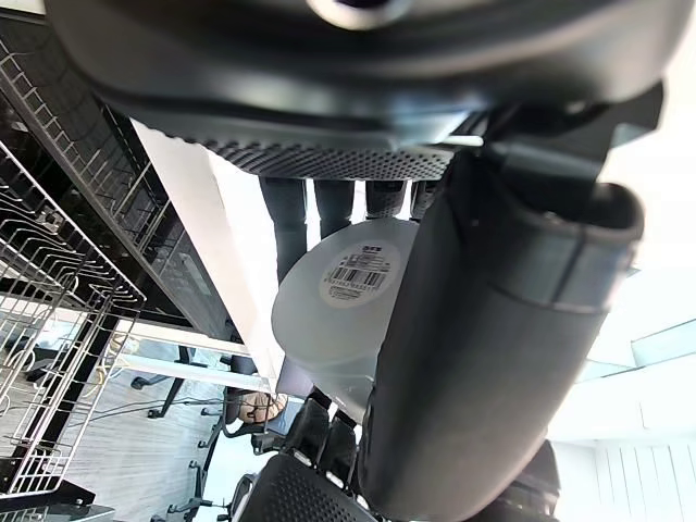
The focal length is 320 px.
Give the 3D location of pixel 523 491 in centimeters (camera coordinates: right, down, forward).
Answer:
(5.2, 7.1, 10.7)

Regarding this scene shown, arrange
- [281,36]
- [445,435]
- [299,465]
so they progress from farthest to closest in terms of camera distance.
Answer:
[299,465] → [445,435] → [281,36]

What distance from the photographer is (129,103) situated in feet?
0.153

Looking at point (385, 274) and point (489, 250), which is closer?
point (489, 250)

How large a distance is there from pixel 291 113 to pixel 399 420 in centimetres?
5.9

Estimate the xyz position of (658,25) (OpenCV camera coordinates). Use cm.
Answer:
(3.4, -2.9, 3.6)

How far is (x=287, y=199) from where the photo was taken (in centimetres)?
12.7

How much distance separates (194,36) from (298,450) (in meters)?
0.175

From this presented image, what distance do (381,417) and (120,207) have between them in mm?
361

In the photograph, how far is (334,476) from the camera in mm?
171

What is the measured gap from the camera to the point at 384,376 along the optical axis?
2.75 inches

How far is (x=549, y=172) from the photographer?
0.045 m

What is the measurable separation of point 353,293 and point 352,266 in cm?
1.2

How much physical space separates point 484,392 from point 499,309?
0.054 feet

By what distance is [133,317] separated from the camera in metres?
0.661

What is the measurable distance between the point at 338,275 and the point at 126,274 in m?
0.568

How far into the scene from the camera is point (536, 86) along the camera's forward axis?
0.137ft

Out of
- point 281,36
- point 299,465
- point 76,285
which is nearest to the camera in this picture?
point 281,36

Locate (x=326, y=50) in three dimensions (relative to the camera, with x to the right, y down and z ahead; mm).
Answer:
(-5, -27, 39)

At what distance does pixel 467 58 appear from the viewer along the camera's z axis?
0.127 feet

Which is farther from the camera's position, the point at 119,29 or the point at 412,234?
the point at 412,234

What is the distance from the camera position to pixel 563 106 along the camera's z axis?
0.144ft

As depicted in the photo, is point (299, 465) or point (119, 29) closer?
point (119, 29)
